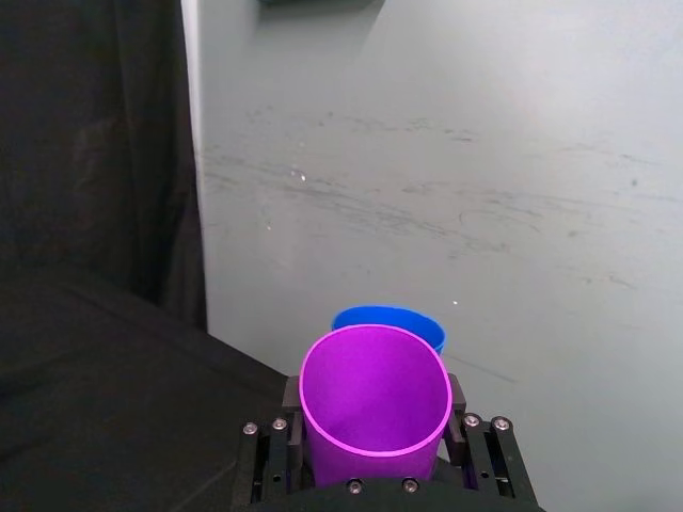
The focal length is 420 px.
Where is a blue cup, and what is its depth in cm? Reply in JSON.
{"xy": [411, 320], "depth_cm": 26.4}
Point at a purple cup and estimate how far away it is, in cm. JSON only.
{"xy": [376, 395], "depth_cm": 17.2}
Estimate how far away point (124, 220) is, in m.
0.848
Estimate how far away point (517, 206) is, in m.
0.556
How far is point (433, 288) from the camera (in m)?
0.656
